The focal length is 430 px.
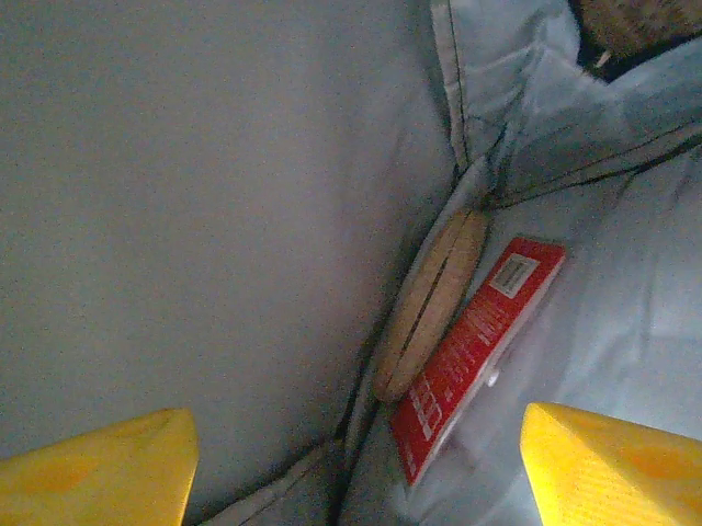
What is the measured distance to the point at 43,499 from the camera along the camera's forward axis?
0.196 feet

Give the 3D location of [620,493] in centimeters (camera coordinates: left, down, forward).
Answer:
(-3.8, 3.3, 6.1)

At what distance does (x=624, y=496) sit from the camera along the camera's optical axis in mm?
60

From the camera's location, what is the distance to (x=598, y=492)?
0.07 meters

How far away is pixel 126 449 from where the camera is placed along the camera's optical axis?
0.07 m

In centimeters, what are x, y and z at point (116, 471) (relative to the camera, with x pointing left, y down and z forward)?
(3.7, 3.2, 6.5)

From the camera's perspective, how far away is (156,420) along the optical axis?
0.270 feet

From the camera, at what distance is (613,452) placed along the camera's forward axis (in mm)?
68

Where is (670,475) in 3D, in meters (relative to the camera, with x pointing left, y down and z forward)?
(-0.050, 0.034, 0.067)

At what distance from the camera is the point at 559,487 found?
3.08 inches

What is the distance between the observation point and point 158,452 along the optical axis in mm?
76

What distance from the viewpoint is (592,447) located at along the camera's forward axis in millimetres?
69
